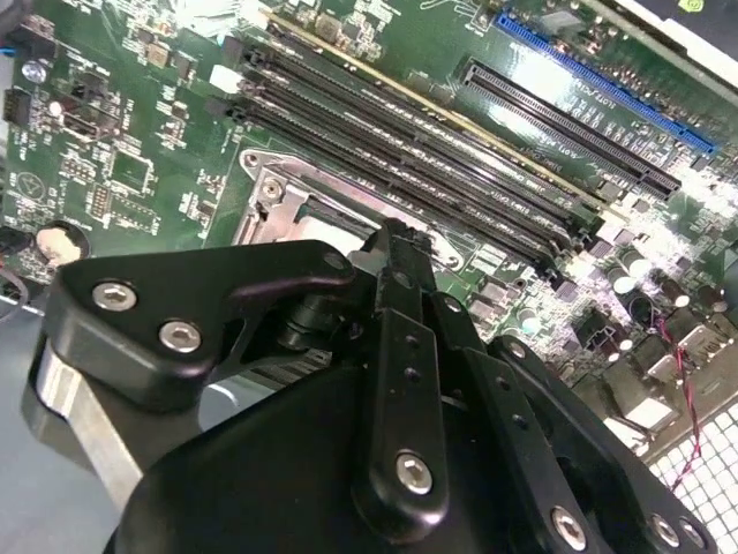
If I drew a straight line from the socket located at <302, 208> to the spot at <234, 24>, how long would it be in centimeters? Answer: 7.0 centimeters
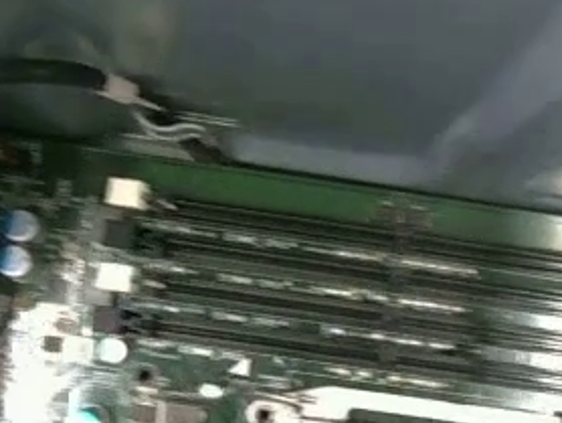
If I drew a straight line from the spot at <25, 168> to the spot at <421, 308>, how long would it be in centimeters? Answer: 10.8 centimeters
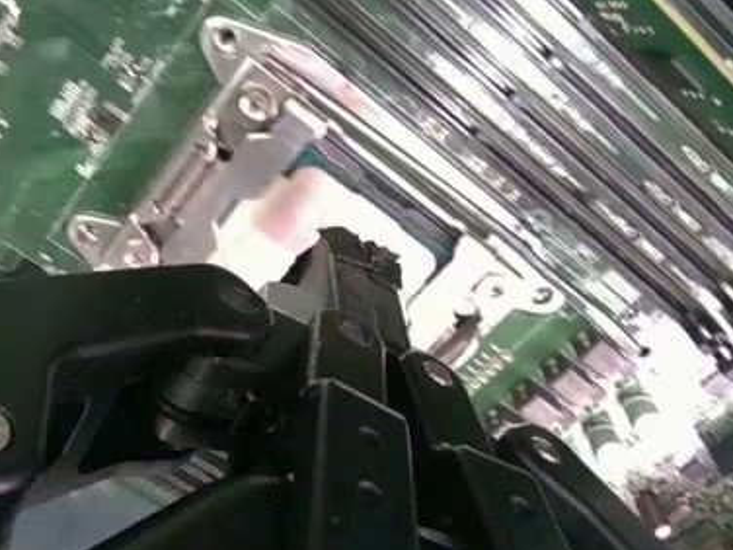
If I drew a straight line from the spot at <390, 77> to the spot at <373, 65>, how long would it be in centimeters? Answer: 0.4 centimeters
